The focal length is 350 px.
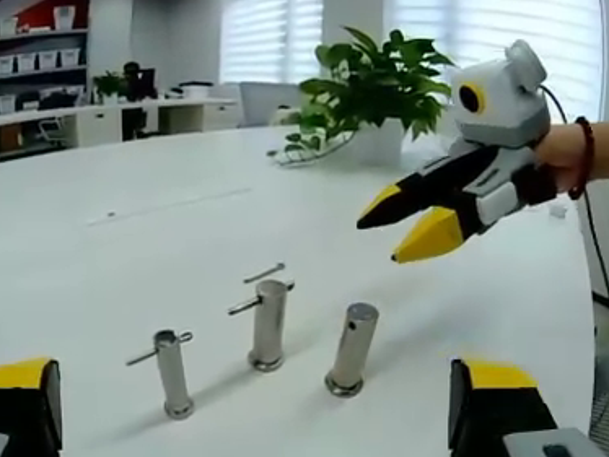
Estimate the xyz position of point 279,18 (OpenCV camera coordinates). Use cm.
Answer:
(-19.8, -229.6, 329.3)

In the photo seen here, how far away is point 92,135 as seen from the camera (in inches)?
93.58

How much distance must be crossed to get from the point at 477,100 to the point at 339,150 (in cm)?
74.0

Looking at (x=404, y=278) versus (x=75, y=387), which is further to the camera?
(x=404, y=278)

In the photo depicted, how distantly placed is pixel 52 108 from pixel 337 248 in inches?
143.11

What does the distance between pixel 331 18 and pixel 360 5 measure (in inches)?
13.46

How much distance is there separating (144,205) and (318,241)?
268mm

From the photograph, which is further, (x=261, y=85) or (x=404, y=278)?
(x=261, y=85)

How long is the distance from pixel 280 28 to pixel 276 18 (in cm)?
15.3

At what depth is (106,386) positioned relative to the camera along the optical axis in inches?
7.28

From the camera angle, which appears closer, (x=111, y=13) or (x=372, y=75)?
(x=372, y=75)

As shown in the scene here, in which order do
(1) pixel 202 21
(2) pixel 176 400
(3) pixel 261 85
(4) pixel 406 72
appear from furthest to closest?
(1) pixel 202 21 > (3) pixel 261 85 > (4) pixel 406 72 > (2) pixel 176 400

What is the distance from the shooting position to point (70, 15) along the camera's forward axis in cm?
342.9

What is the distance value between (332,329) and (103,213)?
1.198 ft

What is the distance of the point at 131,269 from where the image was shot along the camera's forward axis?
0.320m

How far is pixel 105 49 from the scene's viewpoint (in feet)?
13.163

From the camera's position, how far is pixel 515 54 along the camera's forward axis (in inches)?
7.79

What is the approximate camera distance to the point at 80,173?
612mm

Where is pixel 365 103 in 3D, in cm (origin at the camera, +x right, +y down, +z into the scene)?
(15.3, -29.5, 78.2)

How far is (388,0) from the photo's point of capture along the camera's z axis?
234.4cm

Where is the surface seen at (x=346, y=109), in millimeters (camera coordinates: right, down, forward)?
(107, -285, 802)

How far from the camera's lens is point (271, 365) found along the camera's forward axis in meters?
0.228

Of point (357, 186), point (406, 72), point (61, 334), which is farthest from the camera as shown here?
point (406, 72)
